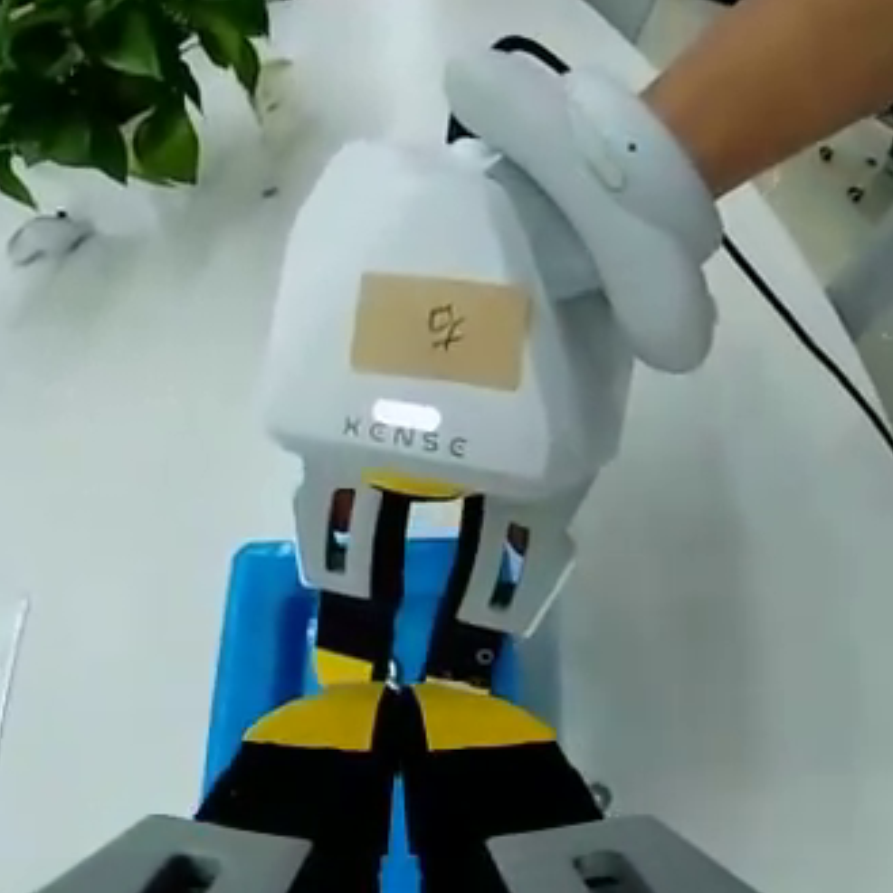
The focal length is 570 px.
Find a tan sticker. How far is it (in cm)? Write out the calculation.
Pixel: (451, 329)
Edge pixels: (357, 318), (524, 340)
Apparent span = sqrt((524 - 357)^2 + (340 - 318)^2) = 168 px
True span: about 2.5 cm
Depth = focal length * true span / apparent span = 570 * 2.5 / 168 = 8.5 cm
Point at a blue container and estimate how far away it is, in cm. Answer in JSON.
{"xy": [264, 674], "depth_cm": 24.7}
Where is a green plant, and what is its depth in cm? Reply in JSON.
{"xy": [85, 82], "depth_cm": 35.5}
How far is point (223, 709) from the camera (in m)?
0.21
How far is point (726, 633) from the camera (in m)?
0.24
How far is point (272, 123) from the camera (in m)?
0.61
